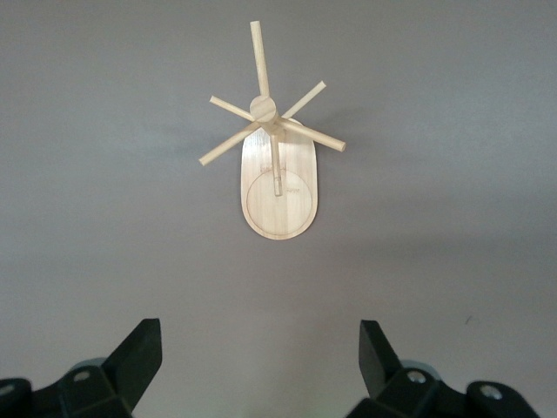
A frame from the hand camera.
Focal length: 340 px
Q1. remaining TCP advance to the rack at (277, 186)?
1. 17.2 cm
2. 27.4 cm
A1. 2

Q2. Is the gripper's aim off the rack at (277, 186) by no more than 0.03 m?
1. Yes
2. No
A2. 2

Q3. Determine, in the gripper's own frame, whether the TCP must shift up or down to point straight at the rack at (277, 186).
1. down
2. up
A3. 2

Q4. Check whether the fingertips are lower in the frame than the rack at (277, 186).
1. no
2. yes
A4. 2

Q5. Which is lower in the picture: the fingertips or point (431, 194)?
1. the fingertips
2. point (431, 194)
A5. 1

